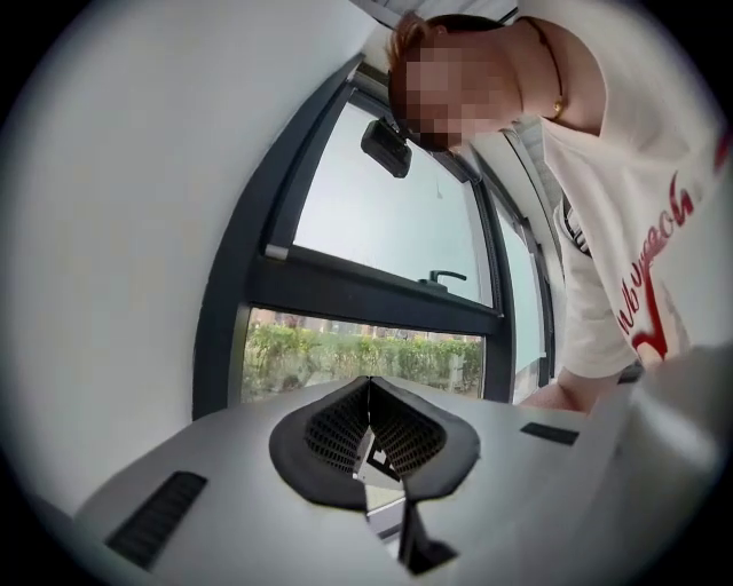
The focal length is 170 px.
What's the range from the camera to the surface at (430, 363)? Use millimeters. Digits only.
496
Let me know the depth of the surface at (312, 203). Use millimeters. Digits only.
357
Tell me the distance from the viewpoint to the surface at (365, 339). Use millimeters. Digits only.
401
Distance to the surface at (397, 310) exceeds distance to the surface at (317, 299) by how much? Use millimeters. Digits only.
81
Give me the depth of the surface at (423, 255). Use millimeters. Digits only.
508
For the log: distance between the surface at (312, 203) and the surface at (430, 363)? Use millimeters. Digits only.
548
